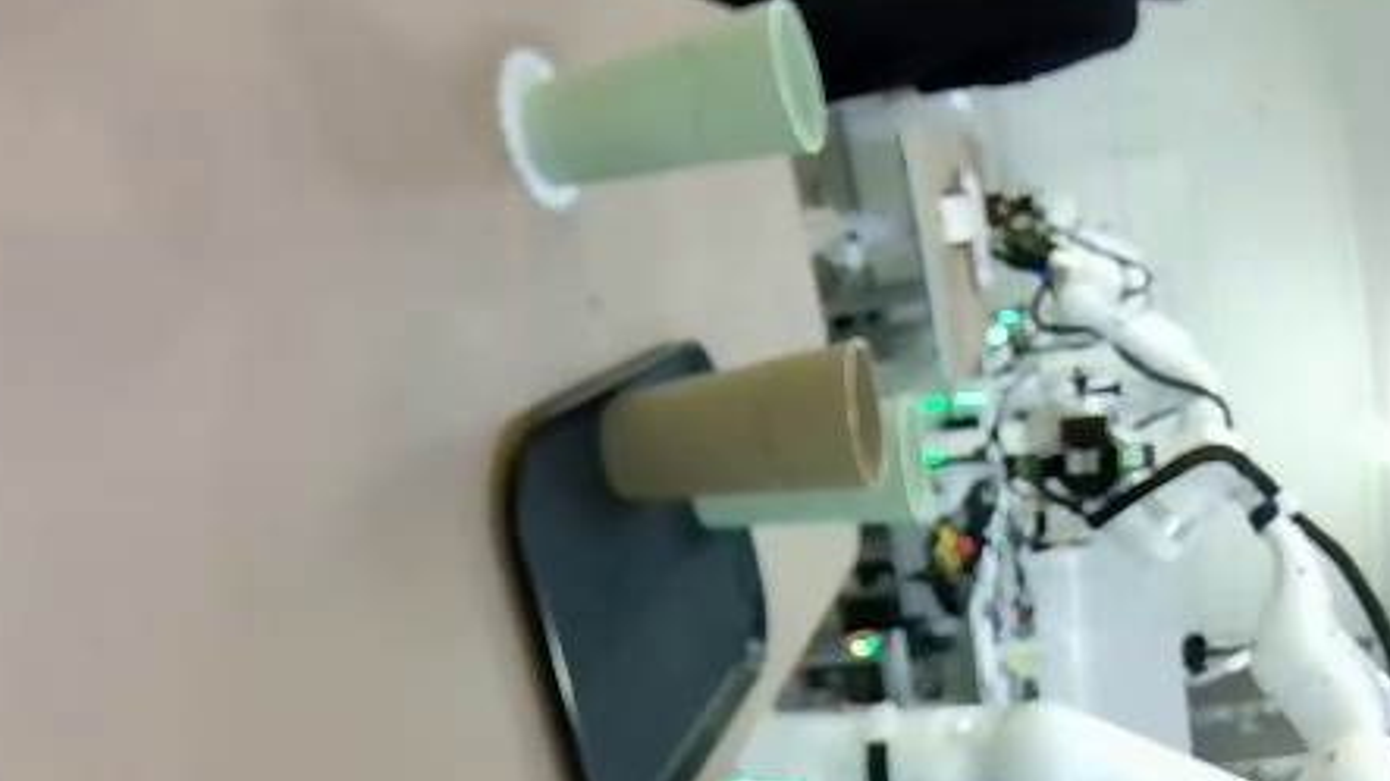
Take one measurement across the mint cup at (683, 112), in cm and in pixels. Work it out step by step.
Actual size ≈ 17.4 cm
Opposite edges: (535, 162), (818, 68)
Size in pixels = √((818 − 535)² + (162 − 68)²) = 298 px
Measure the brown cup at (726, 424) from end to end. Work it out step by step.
Actual size ≈ 16.6 cm
Opposite edges: (604, 433), (880, 414)
Size in pixels = √((880 − 604)² + (433 − 414)²) = 277 px
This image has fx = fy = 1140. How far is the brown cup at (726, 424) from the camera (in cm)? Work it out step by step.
Depth = focal length × actual size ÷ size in pixels = 1140 × 16.6 ÷ 277 = 68.3 cm
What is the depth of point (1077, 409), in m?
1.164
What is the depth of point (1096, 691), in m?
2.576
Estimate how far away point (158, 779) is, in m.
0.346
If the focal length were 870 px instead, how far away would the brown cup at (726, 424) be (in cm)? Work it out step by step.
Depth = focal length × actual size ÷ size in pixels = 870 × 16.6 ÷ 277 = 52.1 cm
